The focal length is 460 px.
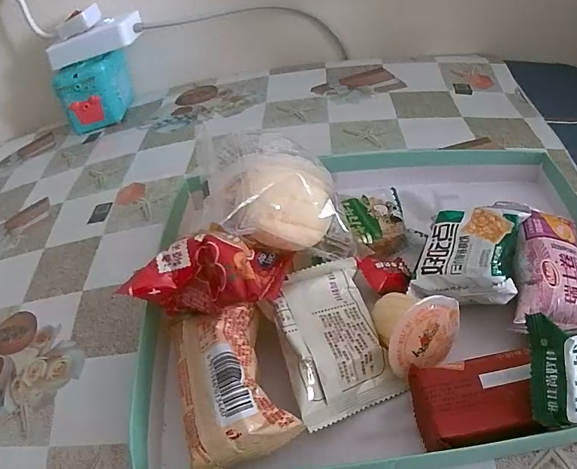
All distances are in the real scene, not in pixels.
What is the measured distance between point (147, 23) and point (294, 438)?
1.543 ft

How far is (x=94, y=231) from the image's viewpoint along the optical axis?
38.3 centimetres

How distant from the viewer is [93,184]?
0.44 meters

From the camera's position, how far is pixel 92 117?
523 millimetres

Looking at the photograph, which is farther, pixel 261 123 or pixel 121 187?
pixel 261 123

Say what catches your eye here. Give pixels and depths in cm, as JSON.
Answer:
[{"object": "teal tray", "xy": [140, 385], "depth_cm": 23.5}, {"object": "red box", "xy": [471, 400], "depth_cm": 19.5}, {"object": "red foil bag", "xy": [208, 273], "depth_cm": 22.1}, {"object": "bagged bun", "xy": [287, 204], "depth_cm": 24.6}]

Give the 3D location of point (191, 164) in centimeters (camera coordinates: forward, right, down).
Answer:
(42.7, -9.2, -6.8)

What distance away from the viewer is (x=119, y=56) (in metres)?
0.51

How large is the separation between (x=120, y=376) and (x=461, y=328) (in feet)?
0.70

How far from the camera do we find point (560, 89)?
0.48 meters

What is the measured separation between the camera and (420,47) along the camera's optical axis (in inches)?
21.75

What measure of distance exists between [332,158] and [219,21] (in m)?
0.30

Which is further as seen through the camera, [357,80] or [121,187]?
[357,80]

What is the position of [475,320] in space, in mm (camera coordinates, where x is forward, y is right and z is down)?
(254, 111, 49)

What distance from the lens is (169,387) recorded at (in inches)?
10.02

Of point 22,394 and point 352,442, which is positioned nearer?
point 352,442

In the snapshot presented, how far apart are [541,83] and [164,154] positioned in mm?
438

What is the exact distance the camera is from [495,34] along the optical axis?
530mm
